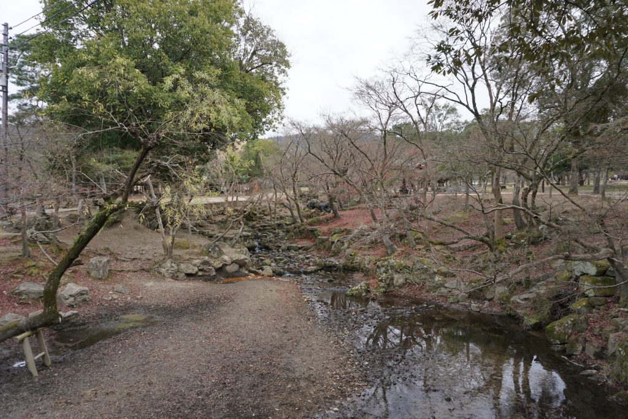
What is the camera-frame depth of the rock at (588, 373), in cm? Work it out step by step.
Edges: (579, 373), (597, 373)
Real span parallel to the image plane ~ 36.7 cm
Span in pixels = 597 - 579 = 18 px
Focal length ~ 350 px
Depth = focal length * real span / span in pixels = 350 * 36.7 / 18 = 713.6 cm
